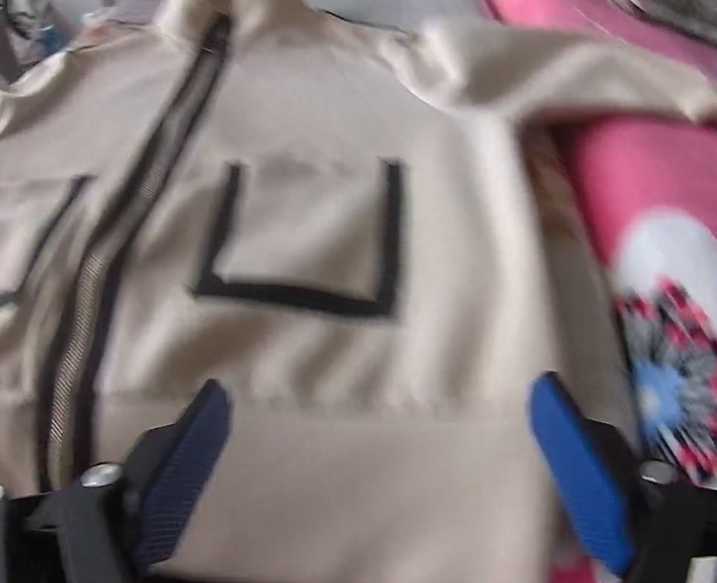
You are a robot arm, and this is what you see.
Question: Determine whether the point at 99,350 or the point at 539,181 is closer to the camera. Format: JSON
Answer: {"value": "point at 99,350"}

Question: Which sits further from the lens, the point at 487,442 or the point at 371,298? Format: JSON
Answer: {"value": "point at 371,298"}

Question: Determine whether the point at 368,196 is located at a distance greater than 19 cm from the camera. Format: JSON
Answer: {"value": true}

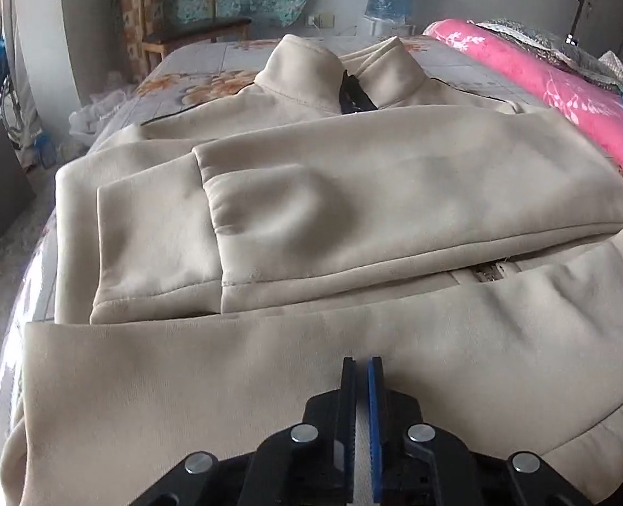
Question: Determine whether the pink floral blanket @ 606,117 or the large beige jacket @ 358,222 is closer to the camera. Format: JSON
Answer: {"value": "large beige jacket"}

Question: Which sits further from the lens, the point at 379,356 or the point at 231,478? Format: JSON
Answer: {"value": "point at 379,356"}

Question: Determine whether the point at 390,118 is located at a distance greater than 20 cm from the camera. Format: JSON
Answer: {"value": true}

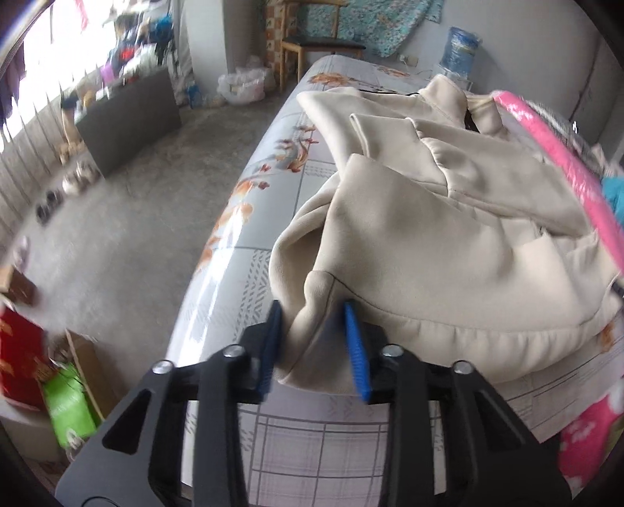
Question: Determine whether the point at 313,154 or the beige zip jacket @ 429,254 is closer to the camera. Format: JSON
Answer: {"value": "beige zip jacket @ 429,254"}

Question: Which sits further from the lens, the point at 242,124 or the concrete floor @ 137,234? Format: JSON
Answer: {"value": "point at 242,124"}

Question: Determine whether the floral bed sheet @ 273,164 is located at a distance greater than 10 cm from the camera. Format: JSON
Answer: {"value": true}

